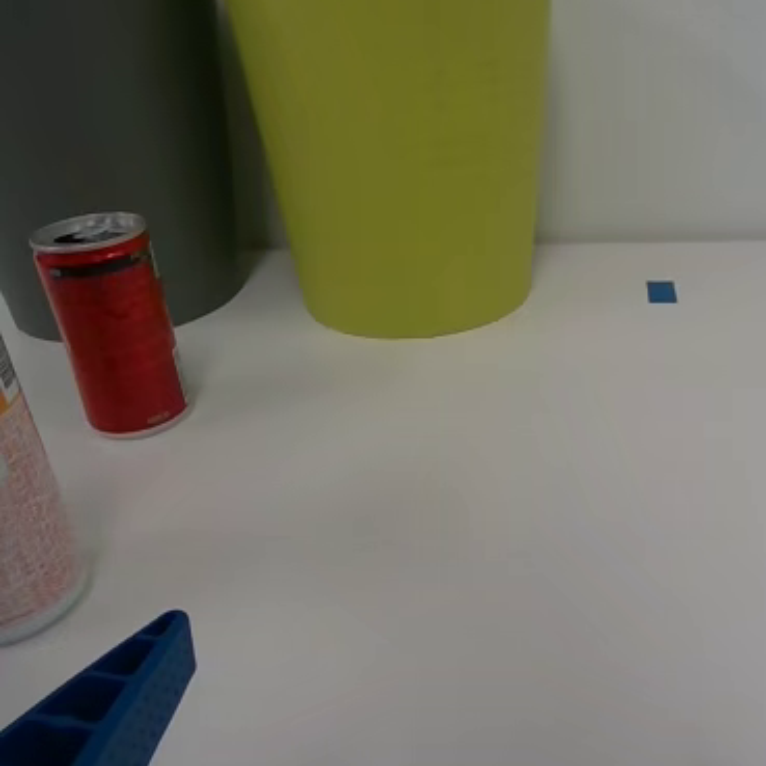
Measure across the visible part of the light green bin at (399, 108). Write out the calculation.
Real span ≈ 16.7 cm
Edge pixels: (263, 135), (543, 119)
Span in the image = √((543 − 263)² + (135 − 119)²) = 280 px
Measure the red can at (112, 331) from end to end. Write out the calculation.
Real span ≈ 11.3 cm
Edge pixels: (83, 217), (140, 436)
Span in the image = √((140 − 83)² + (436 − 217)²) = 226 px
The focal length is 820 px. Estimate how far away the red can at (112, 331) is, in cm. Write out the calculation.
Depth = focal length × real span ÷ span in the image = 820 × 11.3 ÷ 226 = 41.0 cm
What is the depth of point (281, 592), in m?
0.318
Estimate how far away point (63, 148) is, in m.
0.459
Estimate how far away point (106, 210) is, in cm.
48.4
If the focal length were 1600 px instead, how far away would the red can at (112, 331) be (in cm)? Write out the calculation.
Depth = focal length × real span ÷ span in the image = 1600 × 11.3 ÷ 226 = 80.0 cm
